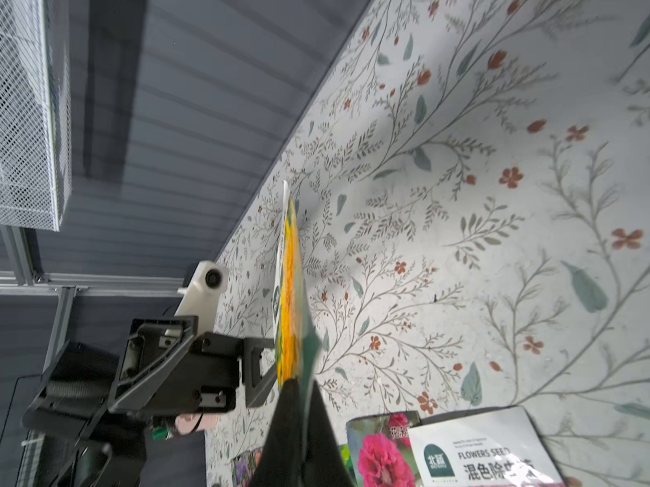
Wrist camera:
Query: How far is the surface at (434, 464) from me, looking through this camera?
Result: 0.27 metres.
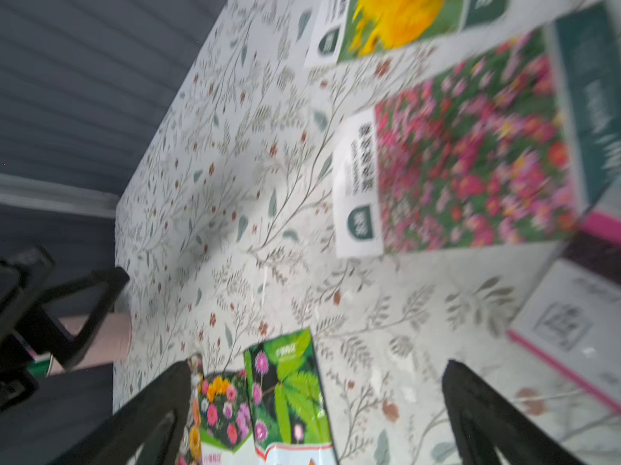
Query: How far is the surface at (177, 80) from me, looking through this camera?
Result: 0.55 metres.
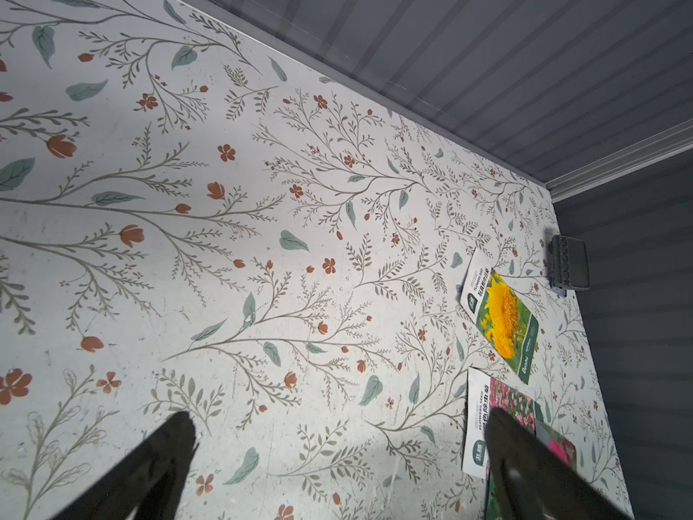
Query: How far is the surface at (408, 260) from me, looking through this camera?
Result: 0.37 metres.
